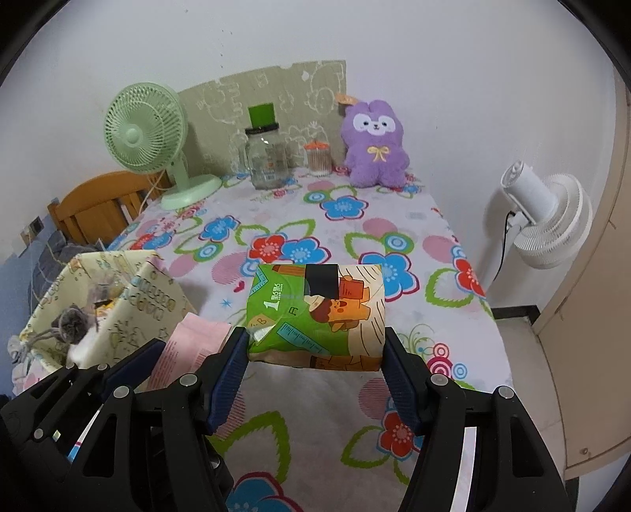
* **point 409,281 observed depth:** 27.0 cm.
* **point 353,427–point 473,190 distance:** 69.6 cm.
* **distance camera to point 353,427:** 16.0 cm.
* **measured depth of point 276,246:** 34.3 cm.
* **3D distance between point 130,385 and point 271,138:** 47.2 cm.
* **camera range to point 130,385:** 9.6 cm.
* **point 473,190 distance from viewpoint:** 56.9 cm.
